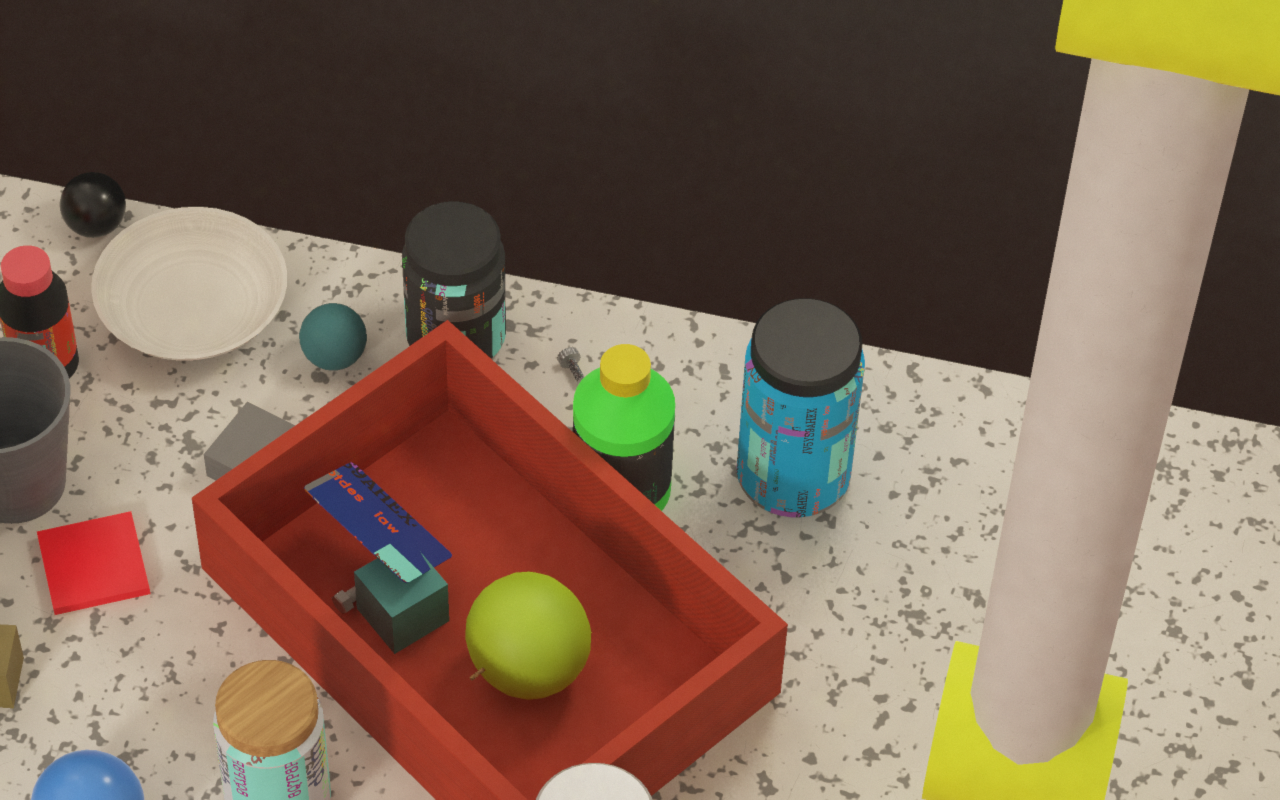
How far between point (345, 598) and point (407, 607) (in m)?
0.053

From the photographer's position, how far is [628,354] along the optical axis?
199.6 cm

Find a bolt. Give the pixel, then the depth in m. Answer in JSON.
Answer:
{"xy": [571, 362], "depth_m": 2.138}

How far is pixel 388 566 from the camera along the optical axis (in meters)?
1.981

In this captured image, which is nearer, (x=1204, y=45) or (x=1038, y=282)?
(x=1204, y=45)

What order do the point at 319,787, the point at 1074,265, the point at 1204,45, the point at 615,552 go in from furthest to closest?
the point at 615,552, the point at 319,787, the point at 1074,265, the point at 1204,45

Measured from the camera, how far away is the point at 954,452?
6.937 ft

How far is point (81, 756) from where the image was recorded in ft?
6.231

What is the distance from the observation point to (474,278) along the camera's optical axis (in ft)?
6.799

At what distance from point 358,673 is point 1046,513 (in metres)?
0.525

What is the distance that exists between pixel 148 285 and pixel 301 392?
132 mm

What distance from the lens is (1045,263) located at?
95.53 inches

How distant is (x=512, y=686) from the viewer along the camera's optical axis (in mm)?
1957

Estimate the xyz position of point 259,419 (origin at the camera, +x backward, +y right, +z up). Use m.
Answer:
(-2.089, -0.236, -0.012)

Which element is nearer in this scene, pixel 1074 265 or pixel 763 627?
pixel 1074 265

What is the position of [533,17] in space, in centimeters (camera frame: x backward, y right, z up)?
(-234.7, -7.4, 26.7)

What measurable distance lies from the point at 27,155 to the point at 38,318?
0.558m

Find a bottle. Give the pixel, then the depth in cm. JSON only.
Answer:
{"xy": [629, 419], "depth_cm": 200.0}

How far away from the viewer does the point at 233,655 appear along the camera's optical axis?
6.602 ft
